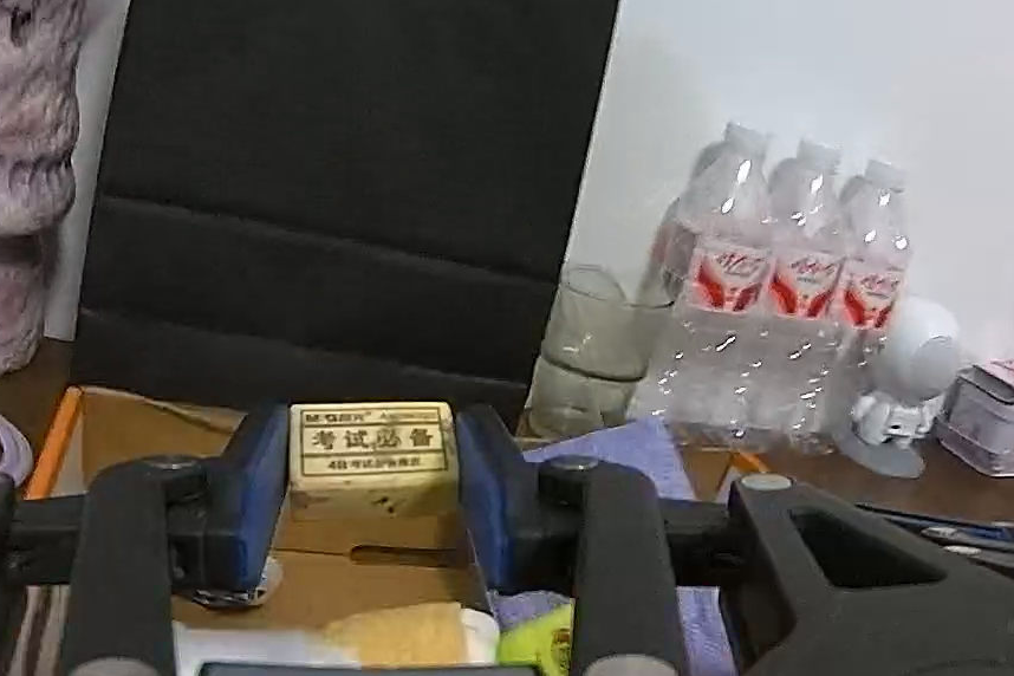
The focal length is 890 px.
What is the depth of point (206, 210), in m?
0.453
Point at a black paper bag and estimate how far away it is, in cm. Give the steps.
Pixel: (357, 88)
Endpoints: (111, 98), (577, 193)
Apparent size = √((577 − 111)² + (193 − 98)²) = 476 px
True size ≈ 24.6 cm
Distance from the camera = focal length × true size / apparent size = 890 × 24.6 / 476 = 46.0 cm
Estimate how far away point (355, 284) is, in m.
0.467
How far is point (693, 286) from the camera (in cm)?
54.6
